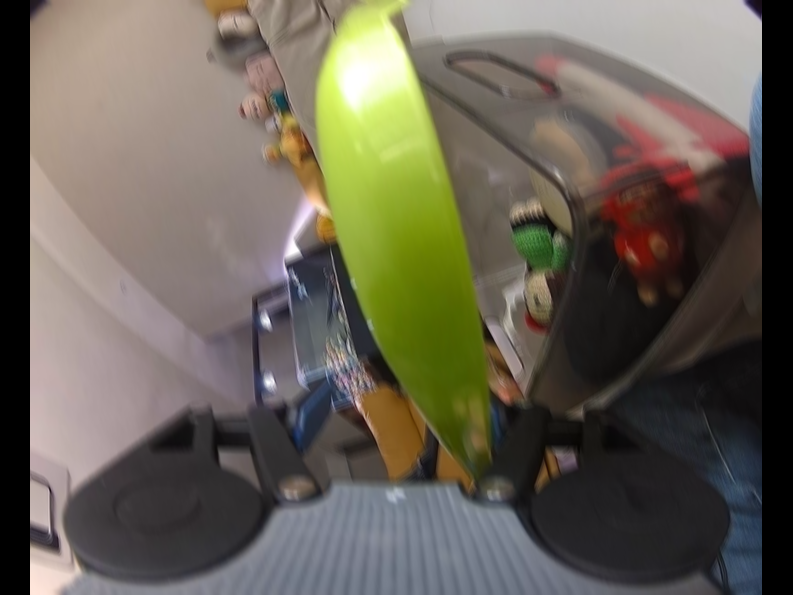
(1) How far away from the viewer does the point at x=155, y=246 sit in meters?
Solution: 1.80 metres or so.
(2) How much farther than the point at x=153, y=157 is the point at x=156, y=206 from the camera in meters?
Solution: That's about 0.23 metres.
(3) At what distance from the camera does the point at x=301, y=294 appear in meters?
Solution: Its depth is about 2.08 metres.
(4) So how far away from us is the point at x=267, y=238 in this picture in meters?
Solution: The camera is 2.04 metres from the point at x=267, y=238.
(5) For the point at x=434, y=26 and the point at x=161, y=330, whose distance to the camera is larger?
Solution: My answer is the point at x=161, y=330.
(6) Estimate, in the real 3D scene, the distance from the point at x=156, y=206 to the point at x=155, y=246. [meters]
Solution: It's about 0.31 metres.
